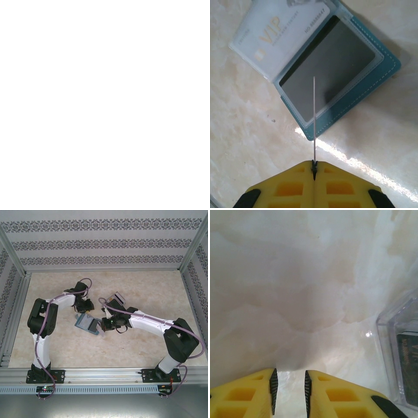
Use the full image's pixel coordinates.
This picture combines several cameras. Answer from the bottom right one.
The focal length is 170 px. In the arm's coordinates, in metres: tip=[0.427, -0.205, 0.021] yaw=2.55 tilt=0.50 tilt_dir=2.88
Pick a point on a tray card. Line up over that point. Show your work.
Tray card: at (413, 366)
Spot straight below the gripper: (287, 373)
Gap right in the picture ≈ 0.090 m
Gap up in the picture ≈ -0.010 m, after correcting for the viewing angle (in raw pixels, the point is above the landing spot)
Picture right, in the arm's axes = (cos(yaw), sin(yaw)) = (cos(2.55), sin(2.55)) = (-0.830, 0.558)
Picture up, in the arm's axes = (-sin(yaw), cos(yaw)) = (-0.558, -0.830)
Move = gap right · picture right + gap up · picture up = 0.090 · (-0.830, 0.558) + (-0.010) · (-0.558, -0.830) = (-0.069, 0.059) m
Goal = tip + move = (0.427, -0.205) + (-0.069, 0.059) = (0.358, -0.146) m
Length of the move = √((-0.069)² + 0.059²) = 0.091 m
Lined up before moving (within 0.02 m)? 0.091 ≥ 0.02, so no
